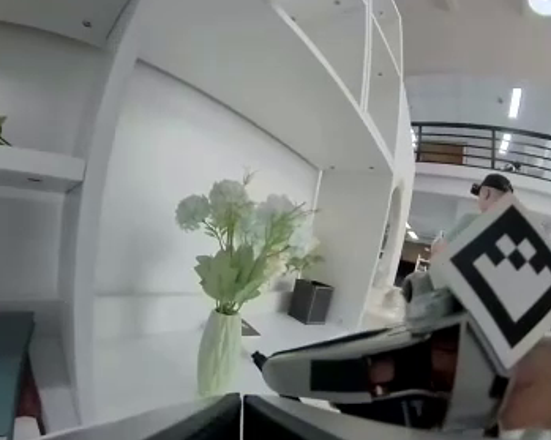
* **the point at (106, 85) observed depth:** 0.141 m
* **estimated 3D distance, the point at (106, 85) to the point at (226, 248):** 0.199 m
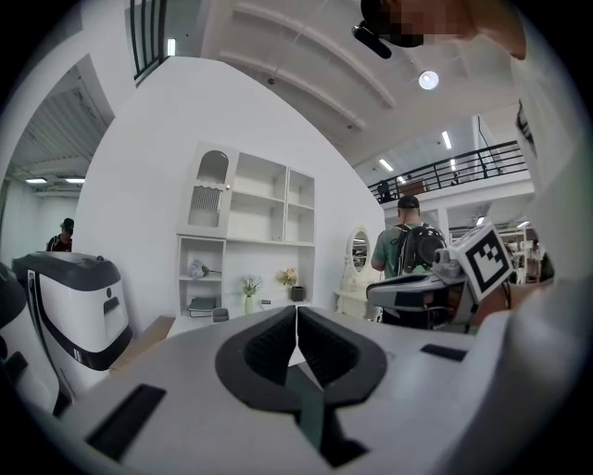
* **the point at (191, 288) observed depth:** 0.869 m
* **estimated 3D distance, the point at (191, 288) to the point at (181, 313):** 0.252 m
